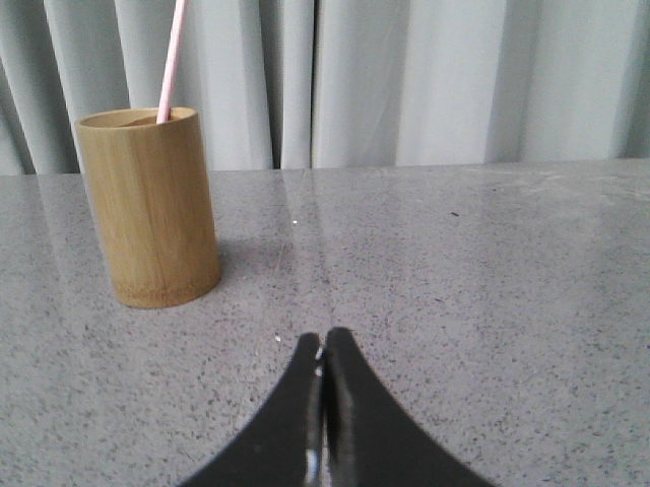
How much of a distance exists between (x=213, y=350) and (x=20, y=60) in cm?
56.5

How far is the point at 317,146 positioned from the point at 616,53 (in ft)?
1.27

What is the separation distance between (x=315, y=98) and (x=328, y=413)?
59.9 centimetres

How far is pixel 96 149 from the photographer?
0.31m

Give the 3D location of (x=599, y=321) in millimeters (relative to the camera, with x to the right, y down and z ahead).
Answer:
(178, 57, 323)

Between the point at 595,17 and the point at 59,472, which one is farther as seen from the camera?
the point at 595,17

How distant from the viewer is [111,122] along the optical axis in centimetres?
36.5

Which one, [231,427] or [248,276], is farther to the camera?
[248,276]

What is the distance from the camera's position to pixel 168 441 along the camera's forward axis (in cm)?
24.5

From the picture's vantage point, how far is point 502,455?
230mm

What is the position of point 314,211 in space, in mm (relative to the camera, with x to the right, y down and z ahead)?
(-8, -22, 531)

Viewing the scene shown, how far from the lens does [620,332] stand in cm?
31.2

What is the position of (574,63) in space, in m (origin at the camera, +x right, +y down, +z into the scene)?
(0.323, -0.216, 0.645)

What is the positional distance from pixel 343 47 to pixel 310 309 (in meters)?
0.40

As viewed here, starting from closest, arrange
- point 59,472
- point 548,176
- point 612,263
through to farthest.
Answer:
point 59,472 → point 612,263 → point 548,176

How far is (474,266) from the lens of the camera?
1.313 ft

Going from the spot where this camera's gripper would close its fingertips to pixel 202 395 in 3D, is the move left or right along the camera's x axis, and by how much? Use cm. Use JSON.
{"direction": "left", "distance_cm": 6.8}

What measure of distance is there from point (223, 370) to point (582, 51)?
0.60 m

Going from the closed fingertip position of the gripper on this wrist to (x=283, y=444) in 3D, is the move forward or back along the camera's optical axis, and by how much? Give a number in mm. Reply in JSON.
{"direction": "back", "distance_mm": 47}

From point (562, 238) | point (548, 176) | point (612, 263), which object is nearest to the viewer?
point (612, 263)

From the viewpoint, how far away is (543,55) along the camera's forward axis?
2.152ft

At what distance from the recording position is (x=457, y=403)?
26.0 centimetres

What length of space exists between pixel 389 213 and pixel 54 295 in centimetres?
31.1

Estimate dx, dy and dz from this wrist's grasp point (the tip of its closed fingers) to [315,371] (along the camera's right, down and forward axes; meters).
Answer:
(-0.004, -0.006, -0.025)

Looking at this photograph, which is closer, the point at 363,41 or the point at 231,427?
the point at 231,427

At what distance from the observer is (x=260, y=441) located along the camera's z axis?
2.76 inches

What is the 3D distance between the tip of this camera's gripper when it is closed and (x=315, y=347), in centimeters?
1.7
